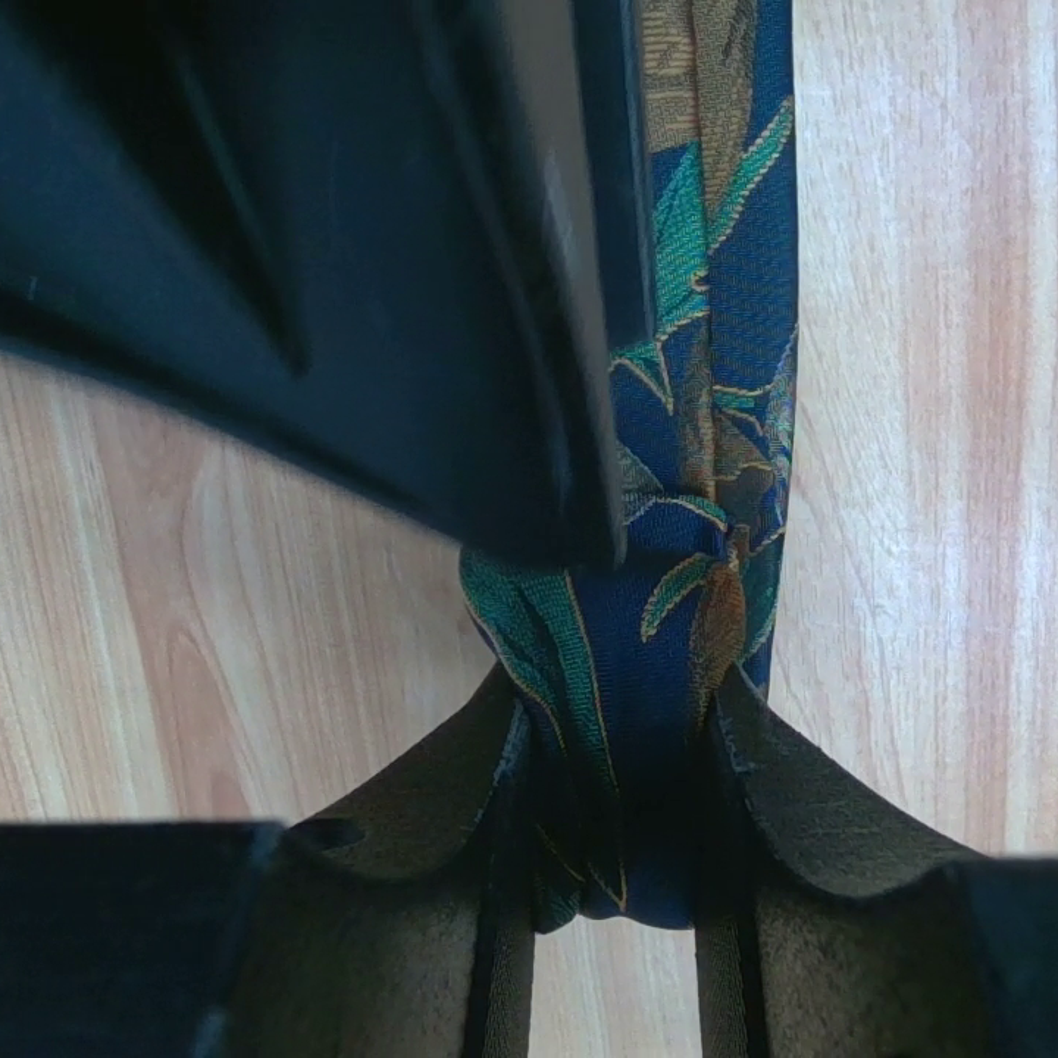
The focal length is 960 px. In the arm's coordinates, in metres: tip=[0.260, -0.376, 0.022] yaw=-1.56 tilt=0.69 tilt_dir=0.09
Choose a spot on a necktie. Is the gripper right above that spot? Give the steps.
Necktie: pixel (619, 641)
Spot straight below the gripper: (624, 660)
Offset right in the image ≈ 0.002 m
Offset up in the image ≈ 0.014 m
Image right, in the arm's axes = (cos(yaw), sin(yaw)) = (cos(-1.56), sin(-1.56)) = (0.011, -1.000)
Image up, in the arm's axes = (-sin(yaw), cos(yaw)) = (1.000, 0.011)
Move = offset right × image right + offset up × image up = 0.002 × (0.011, -1.000) + 0.014 × (1.000, 0.011) = (0.014, -0.002) m
New position = tip + move = (0.260, -0.376) + (0.014, -0.002) = (0.274, -0.378) m
Distance to move = √(0.014² + (-0.002)²) = 0.014 m
Lined up (within 0.02 m)? 0.014 < 0.02, so yes
